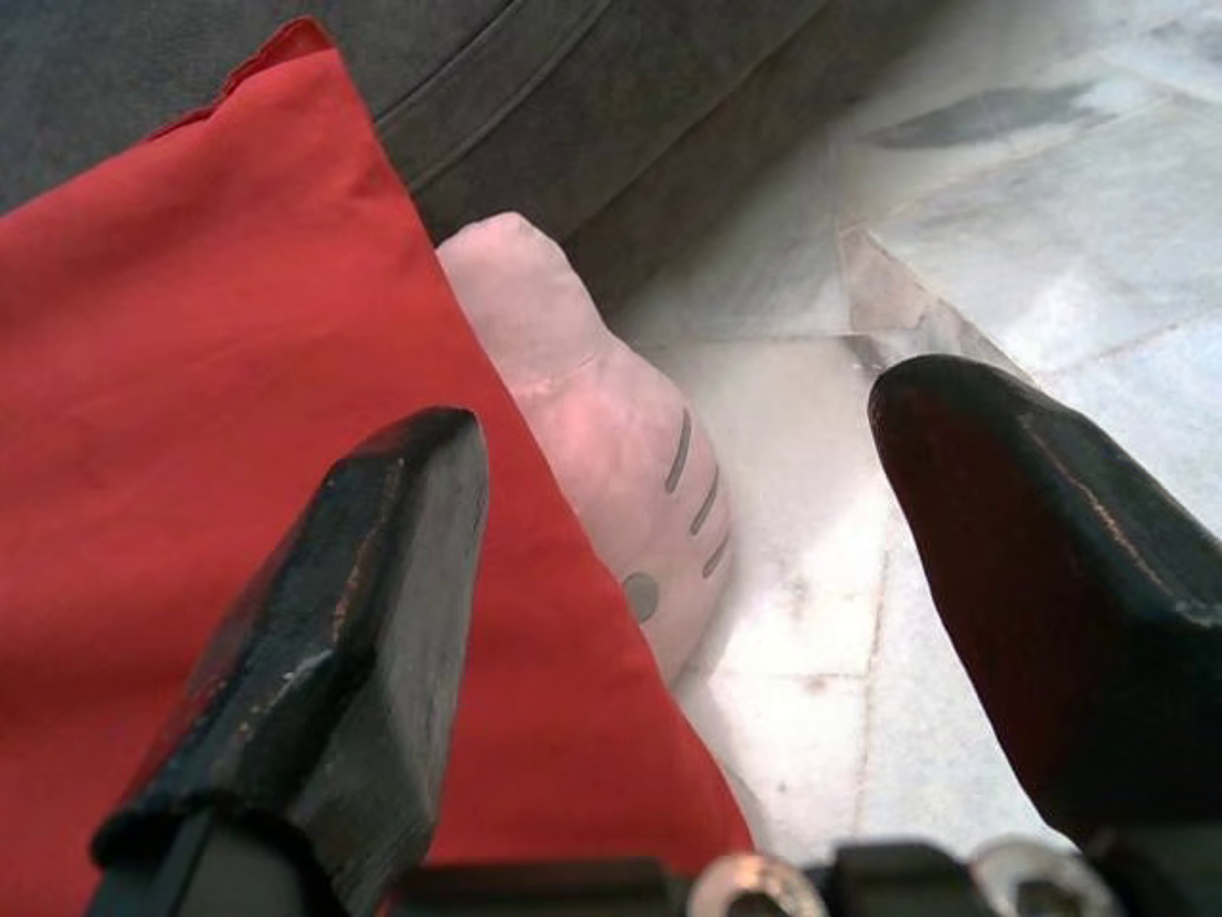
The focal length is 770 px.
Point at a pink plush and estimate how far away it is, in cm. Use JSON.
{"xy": [611, 419], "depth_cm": 49.0}
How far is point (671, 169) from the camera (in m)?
0.589
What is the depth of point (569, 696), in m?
0.356
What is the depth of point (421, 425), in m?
0.086
